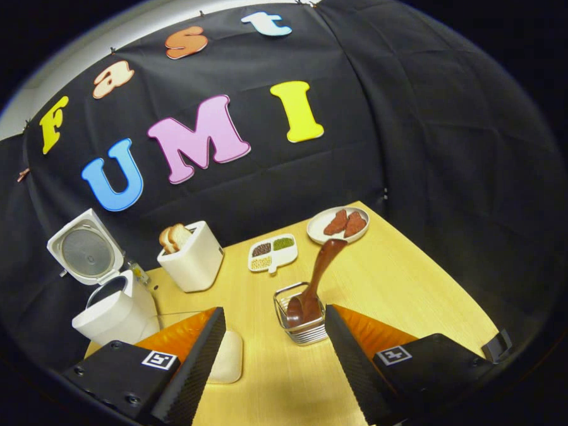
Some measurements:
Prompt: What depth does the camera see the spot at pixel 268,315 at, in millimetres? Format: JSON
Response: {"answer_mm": 406}

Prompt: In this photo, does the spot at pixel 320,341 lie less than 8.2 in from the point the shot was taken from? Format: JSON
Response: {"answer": false}

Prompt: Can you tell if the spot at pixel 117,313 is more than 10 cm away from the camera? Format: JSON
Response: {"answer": true}

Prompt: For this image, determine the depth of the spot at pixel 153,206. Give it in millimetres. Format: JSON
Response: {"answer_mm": 745}

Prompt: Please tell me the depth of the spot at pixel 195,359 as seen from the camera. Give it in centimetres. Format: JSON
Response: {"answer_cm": 6.5}

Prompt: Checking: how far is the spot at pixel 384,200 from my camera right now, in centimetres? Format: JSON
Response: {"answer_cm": 97.5}

